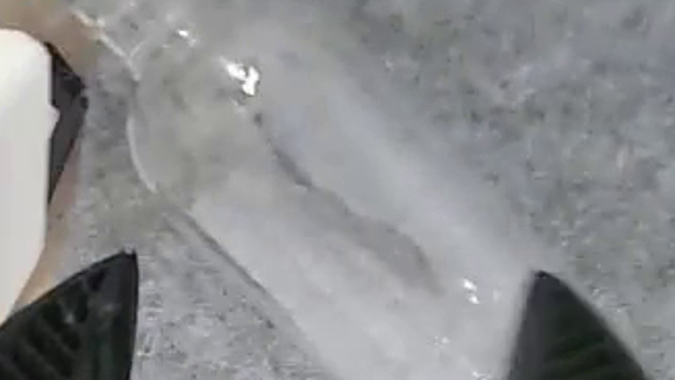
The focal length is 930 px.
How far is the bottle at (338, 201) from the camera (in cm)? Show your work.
Real span ≈ 4.8 cm
Opposite edges: (255, 281), (425, 121)
Apparent span = √((425 − 255)² + (281 − 121)²) = 233 px
Distance from the camera = focal length × real span / apparent span = 930 × 4.8 / 233 = 19.2 cm
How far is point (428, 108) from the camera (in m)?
0.172
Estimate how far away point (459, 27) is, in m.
0.166
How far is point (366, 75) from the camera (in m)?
0.171
